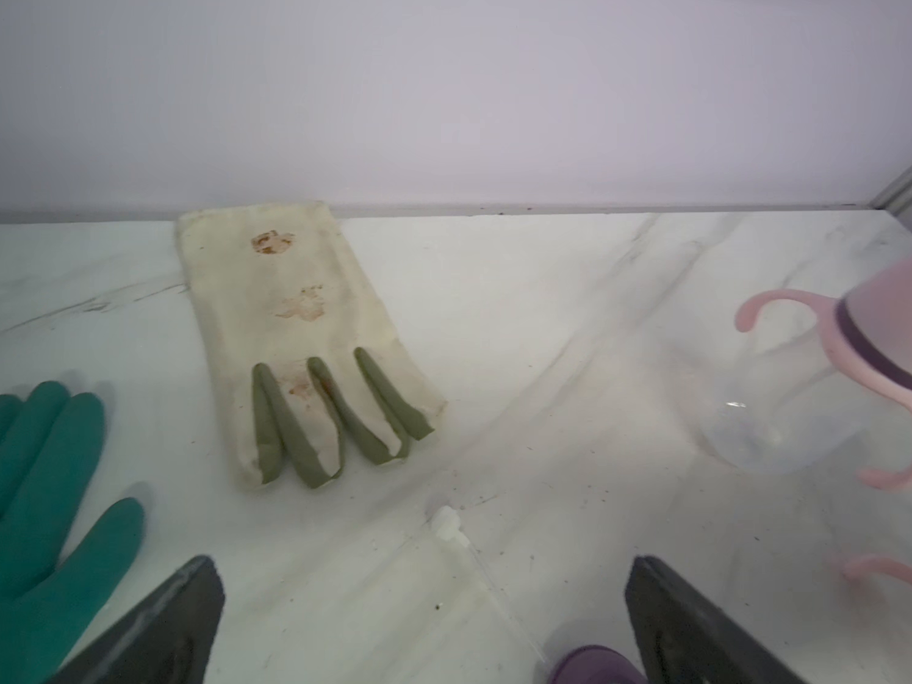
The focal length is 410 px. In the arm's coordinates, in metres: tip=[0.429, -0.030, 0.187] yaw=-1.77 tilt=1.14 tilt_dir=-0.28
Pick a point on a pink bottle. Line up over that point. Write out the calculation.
Pink bottle: pixel (817, 381)
Spot straight below the gripper: (384, 643)
Error right in the image ≈ 0.263 m
Error up in the image ≈ 0.124 m
Image right, in the arm's axes = (cos(yaw), sin(yaw)) = (cos(-1.77), sin(-1.77)) = (-0.198, -0.980)
Image up, in the arm's axes = (-sin(yaw), cos(yaw)) = (0.980, -0.198)
Move = error right × image right + error up × image up = 0.263 × (-0.198, -0.980) + 0.124 × (0.980, -0.198) = (0.069, -0.282) m
Goal = tip + move = (0.429, -0.030) + (0.069, -0.282) = (0.498, -0.312) m
Length of the move = √(0.069² + (-0.282)²) = 0.290 m
Already lined up (within 0.02 m)? 0.290 ≥ 0.02, so no
